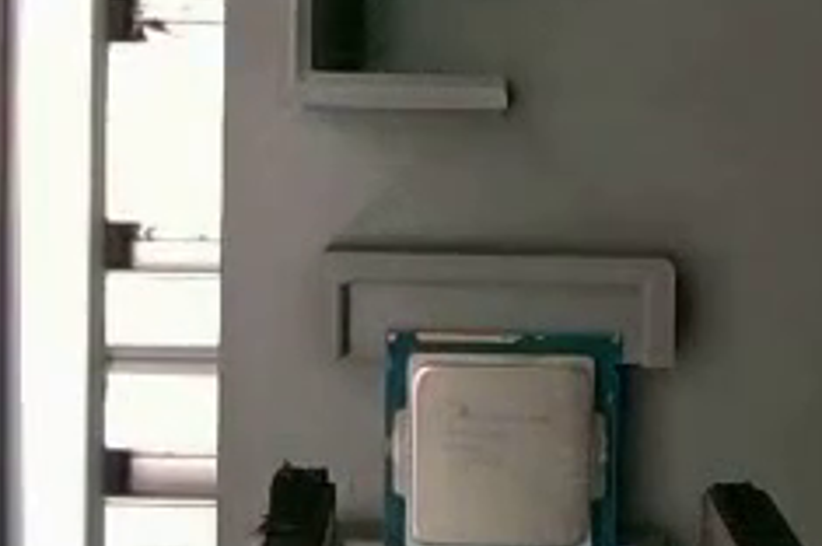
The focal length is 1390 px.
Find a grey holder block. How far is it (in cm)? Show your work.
Pixel: (379, 292)
Opposite edges: (329, 303), (672, 312)
Apparent size = sqrt((672 - 329)^2 + (312 - 303)^2) = 343 px
Actual size ≈ 5.5 cm
Depth = focal length * actual size / apparent size = 1390 * 5.5 / 343 = 22.3 cm
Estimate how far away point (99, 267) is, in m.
0.244
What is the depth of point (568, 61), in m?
0.235
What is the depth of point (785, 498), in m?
0.235
